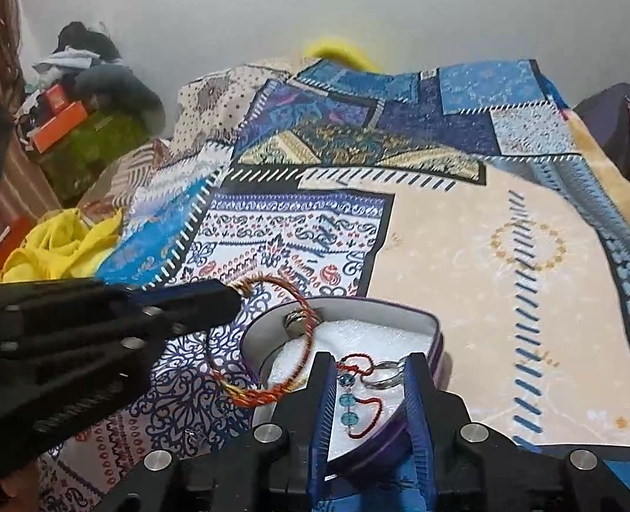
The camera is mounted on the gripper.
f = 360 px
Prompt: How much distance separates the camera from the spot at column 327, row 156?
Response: 0.333 meters

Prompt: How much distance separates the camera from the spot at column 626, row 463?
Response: 0.093 meters

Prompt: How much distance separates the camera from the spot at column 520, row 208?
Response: 0.250 meters

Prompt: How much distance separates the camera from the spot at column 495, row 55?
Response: 1.104 meters

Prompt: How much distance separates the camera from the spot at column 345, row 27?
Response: 1.203 meters

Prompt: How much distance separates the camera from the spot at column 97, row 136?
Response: 1.401 meters

